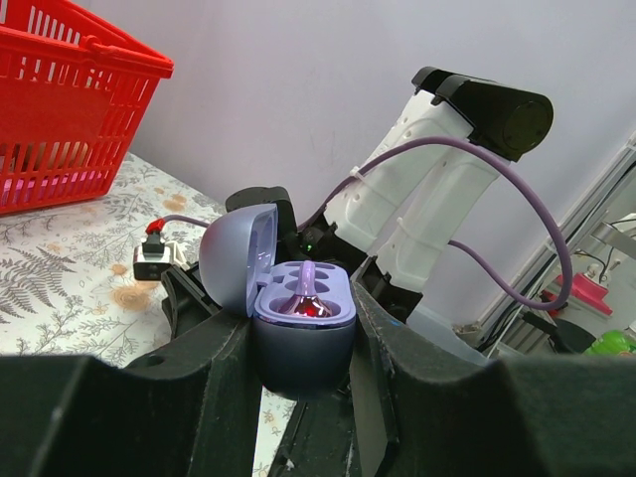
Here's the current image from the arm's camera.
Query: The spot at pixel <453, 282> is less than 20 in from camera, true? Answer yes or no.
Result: no
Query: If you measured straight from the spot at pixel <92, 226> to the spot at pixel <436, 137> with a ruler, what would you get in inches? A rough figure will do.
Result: 19 in
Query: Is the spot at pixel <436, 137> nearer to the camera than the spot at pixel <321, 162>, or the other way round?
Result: the spot at pixel <436, 137>
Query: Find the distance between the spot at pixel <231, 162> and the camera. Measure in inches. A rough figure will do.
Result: 33 in
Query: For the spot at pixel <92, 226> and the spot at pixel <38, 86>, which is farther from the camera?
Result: the spot at pixel <92, 226>
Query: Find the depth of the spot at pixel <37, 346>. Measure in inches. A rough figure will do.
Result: 14 in
